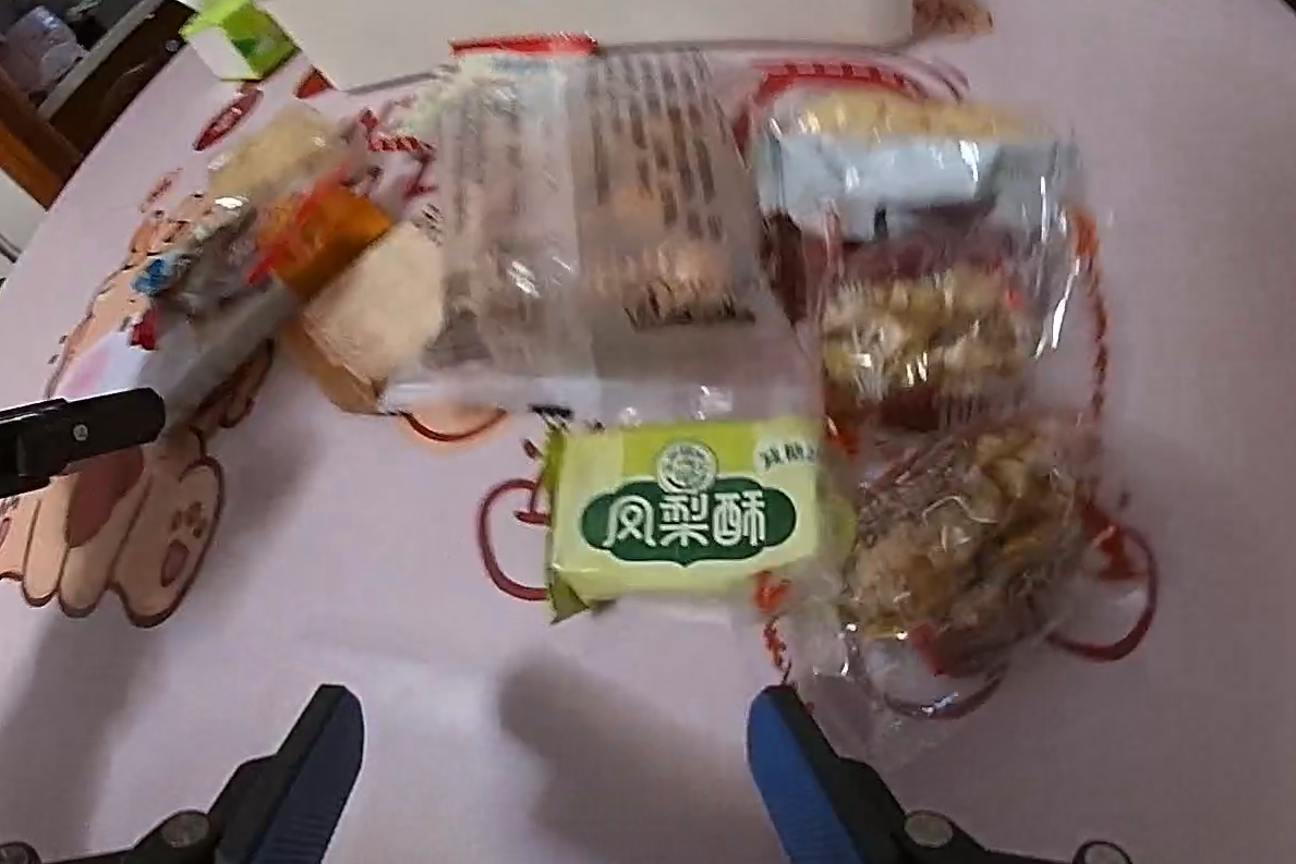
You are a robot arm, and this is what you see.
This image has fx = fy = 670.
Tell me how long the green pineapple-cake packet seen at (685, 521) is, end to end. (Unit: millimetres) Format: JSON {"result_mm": 58}
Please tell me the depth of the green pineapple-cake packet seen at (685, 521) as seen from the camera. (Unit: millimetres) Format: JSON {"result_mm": 136}
